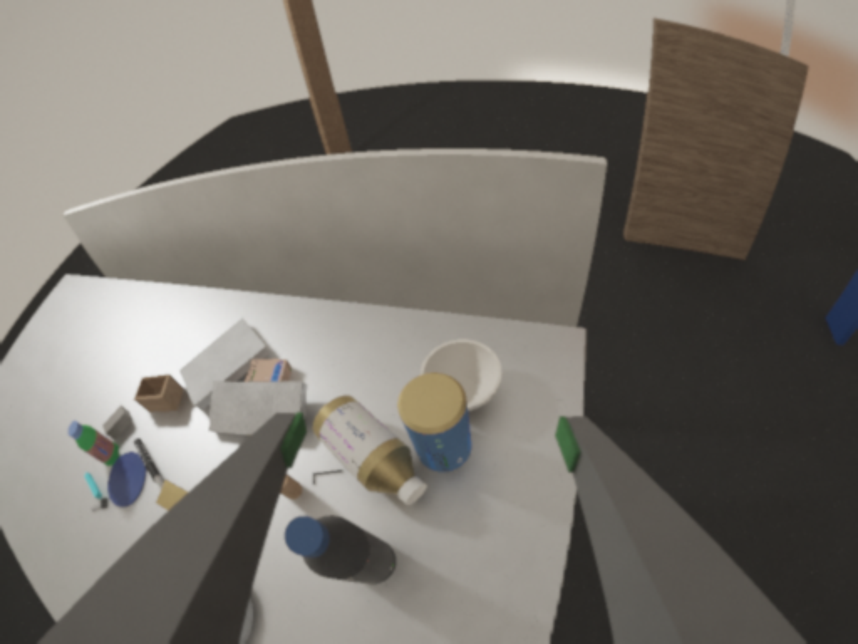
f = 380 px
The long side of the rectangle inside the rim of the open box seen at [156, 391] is 6.7 cm.
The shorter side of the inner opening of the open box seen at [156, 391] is 3.8 cm.
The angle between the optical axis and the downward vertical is 42°.
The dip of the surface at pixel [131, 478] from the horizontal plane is 0°.
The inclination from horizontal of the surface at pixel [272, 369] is 0°.
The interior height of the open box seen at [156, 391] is 3.7 cm.
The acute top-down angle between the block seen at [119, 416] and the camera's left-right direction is 52°.
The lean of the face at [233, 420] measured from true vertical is 72°.
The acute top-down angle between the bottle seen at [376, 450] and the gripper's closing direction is 43°.
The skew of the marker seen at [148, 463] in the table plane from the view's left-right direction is 36°.
